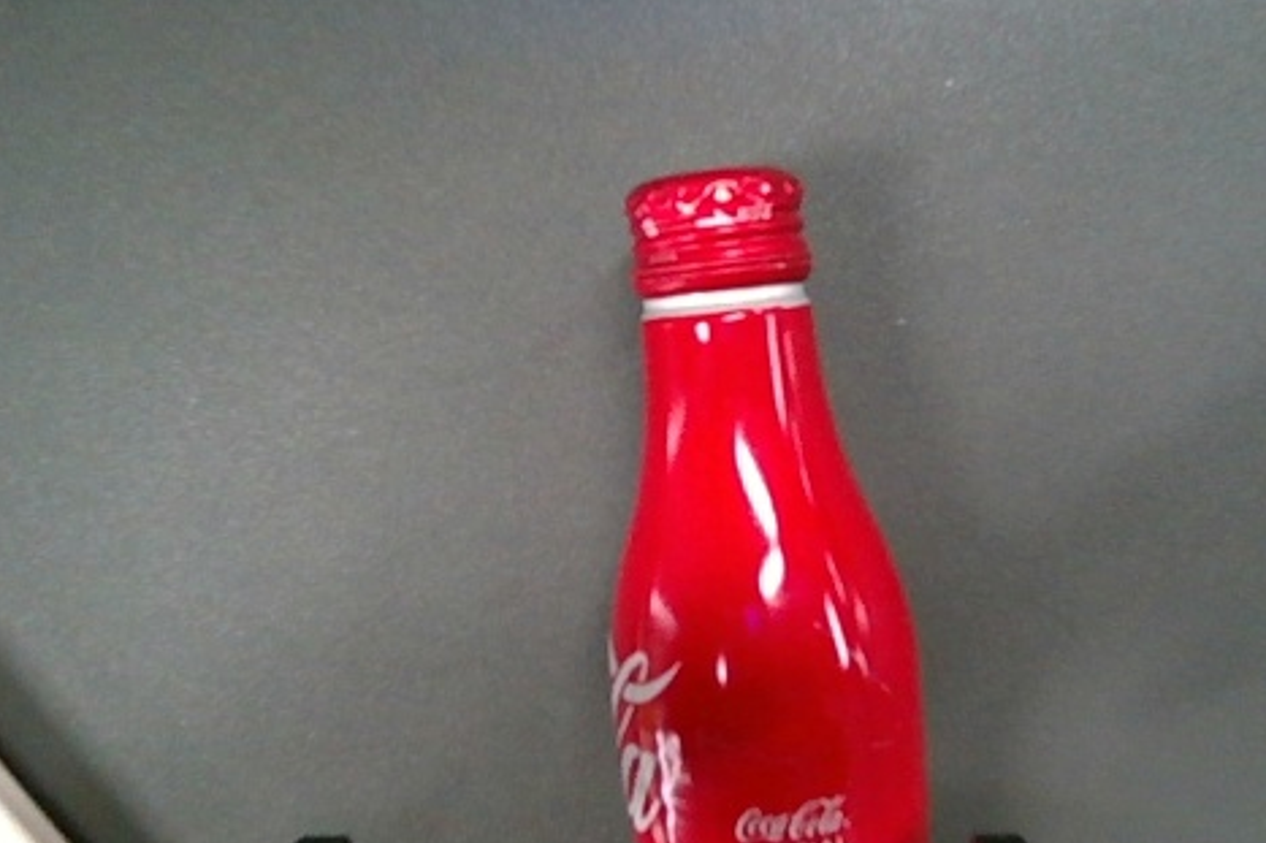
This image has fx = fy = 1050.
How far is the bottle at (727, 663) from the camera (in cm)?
16.6
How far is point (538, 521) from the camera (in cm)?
20.0
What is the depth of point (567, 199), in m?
0.190
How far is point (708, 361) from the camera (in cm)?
15.6
